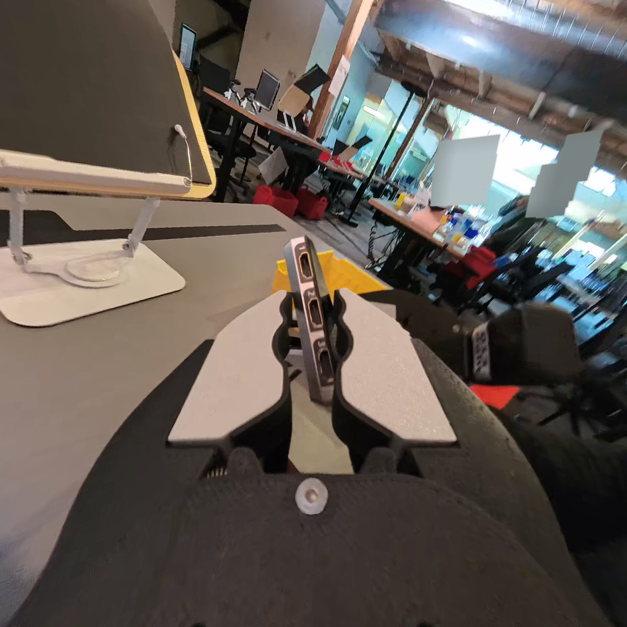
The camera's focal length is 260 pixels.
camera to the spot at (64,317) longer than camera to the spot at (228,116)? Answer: no
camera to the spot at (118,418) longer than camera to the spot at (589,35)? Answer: no
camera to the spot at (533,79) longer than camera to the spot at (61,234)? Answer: yes
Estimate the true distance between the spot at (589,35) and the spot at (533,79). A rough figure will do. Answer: 68 centimetres
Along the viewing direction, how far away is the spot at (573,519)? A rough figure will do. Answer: 27 centimetres
